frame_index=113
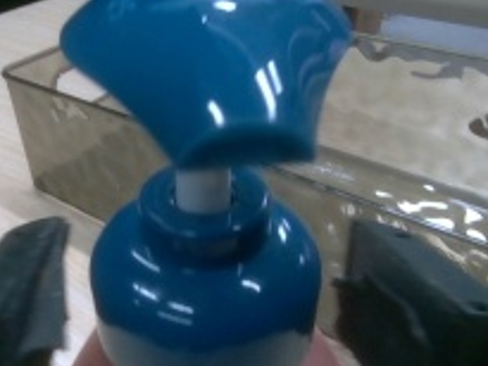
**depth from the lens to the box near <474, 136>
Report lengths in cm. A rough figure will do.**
Maybe 31 cm.

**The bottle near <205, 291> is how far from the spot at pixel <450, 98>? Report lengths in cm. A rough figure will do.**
Close to 28 cm.

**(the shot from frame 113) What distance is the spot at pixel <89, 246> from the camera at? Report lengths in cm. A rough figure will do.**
The depth is 27 cm.

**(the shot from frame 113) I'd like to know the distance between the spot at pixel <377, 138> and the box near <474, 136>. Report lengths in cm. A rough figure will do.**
I'd say 5 cm.

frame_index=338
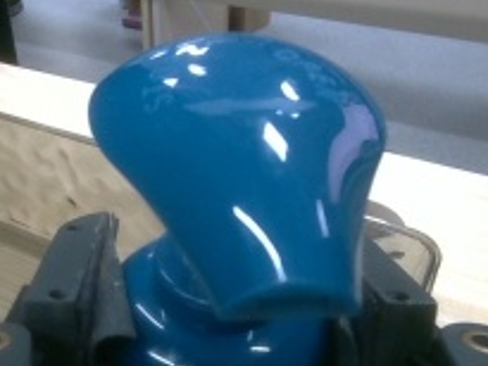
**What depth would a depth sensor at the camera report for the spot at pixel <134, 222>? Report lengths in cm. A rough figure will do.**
The depth is 25 cm.

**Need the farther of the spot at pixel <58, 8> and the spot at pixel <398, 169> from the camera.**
My answer is the spot at pixel <58, 8>.

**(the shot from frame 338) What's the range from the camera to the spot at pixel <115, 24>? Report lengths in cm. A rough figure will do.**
That's 239 cm.

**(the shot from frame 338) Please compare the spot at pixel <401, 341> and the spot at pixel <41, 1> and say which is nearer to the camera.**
The closer one is the spot at pixel <401, 341>.

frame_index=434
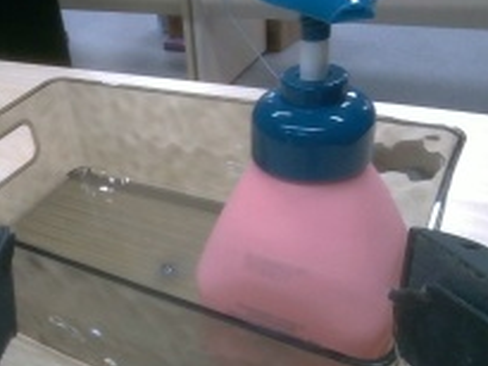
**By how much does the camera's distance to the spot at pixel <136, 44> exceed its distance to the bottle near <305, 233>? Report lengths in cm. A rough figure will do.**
Looks like 248 cm.

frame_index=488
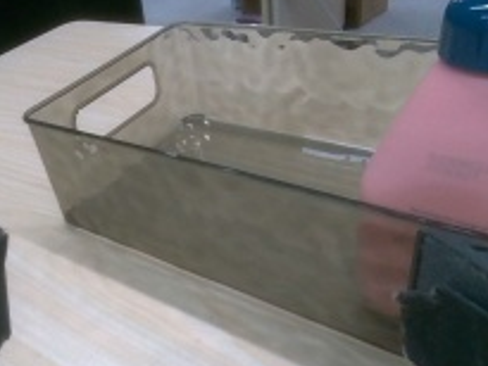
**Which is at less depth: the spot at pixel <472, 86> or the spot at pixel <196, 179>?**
the spot at pixel <472, 86>

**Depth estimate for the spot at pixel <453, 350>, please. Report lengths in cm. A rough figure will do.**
It's about 9 cm away.

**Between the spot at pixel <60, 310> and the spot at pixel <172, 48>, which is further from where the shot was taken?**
The spot at pixel <172, 48> is deeper.

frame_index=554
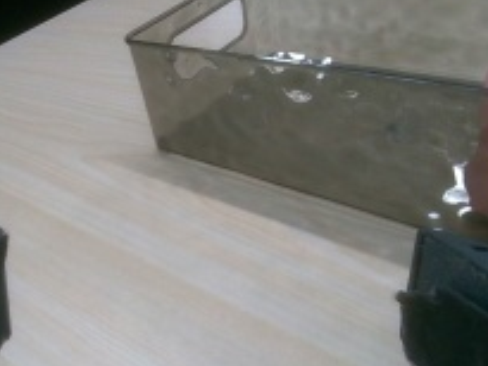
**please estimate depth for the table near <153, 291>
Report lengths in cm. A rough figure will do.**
Depth: 24 cm.

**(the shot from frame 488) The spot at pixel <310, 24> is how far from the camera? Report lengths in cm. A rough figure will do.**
185 cm, roughly.

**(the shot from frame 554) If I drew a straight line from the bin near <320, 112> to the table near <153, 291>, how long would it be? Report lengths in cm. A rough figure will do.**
It comes to 11 cm.

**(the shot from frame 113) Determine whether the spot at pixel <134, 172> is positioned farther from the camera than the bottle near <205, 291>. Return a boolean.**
true

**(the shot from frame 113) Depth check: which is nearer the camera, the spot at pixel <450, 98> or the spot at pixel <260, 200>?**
The spot at pixel <260, 200> sits closer.

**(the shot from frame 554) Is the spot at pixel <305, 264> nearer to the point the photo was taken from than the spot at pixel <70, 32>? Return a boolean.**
true

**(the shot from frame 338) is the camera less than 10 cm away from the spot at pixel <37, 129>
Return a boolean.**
false

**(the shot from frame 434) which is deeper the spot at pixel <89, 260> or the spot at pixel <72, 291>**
The more distant is the spot at pixel <89, 260>.

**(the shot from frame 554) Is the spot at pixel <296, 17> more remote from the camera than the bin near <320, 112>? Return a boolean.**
true

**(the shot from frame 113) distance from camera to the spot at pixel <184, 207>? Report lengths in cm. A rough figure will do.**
That's 7 cm.

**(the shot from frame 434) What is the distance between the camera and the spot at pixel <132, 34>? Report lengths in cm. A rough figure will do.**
276 cm or so.

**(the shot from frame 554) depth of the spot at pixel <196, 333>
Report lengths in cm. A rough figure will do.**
Close to 22 cm.

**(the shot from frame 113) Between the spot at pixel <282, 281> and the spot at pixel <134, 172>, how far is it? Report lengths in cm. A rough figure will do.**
I'd say 18 cm.

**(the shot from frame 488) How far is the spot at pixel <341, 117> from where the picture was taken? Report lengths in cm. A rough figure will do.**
I'd estimate 36 cm.

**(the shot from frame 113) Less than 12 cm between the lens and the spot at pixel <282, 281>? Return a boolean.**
true

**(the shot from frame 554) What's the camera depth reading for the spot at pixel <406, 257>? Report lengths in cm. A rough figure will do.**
I'd estimate 24 cm.

